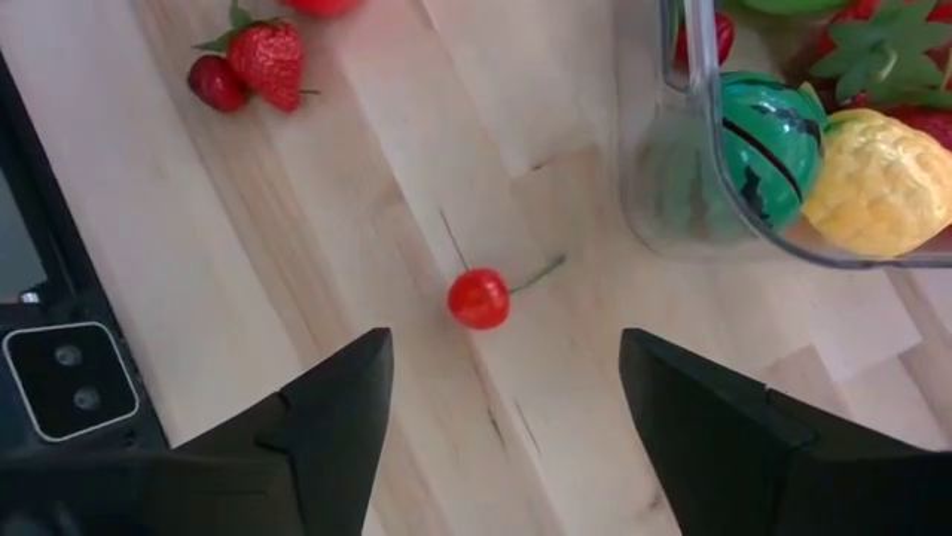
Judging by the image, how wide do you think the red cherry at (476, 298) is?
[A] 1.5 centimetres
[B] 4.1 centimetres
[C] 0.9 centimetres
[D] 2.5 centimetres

D

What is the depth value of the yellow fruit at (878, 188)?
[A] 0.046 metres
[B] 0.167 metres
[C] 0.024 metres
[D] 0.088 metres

B

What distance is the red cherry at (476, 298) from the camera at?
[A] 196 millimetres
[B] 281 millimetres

A

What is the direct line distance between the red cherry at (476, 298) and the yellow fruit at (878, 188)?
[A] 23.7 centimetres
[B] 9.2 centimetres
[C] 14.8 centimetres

C

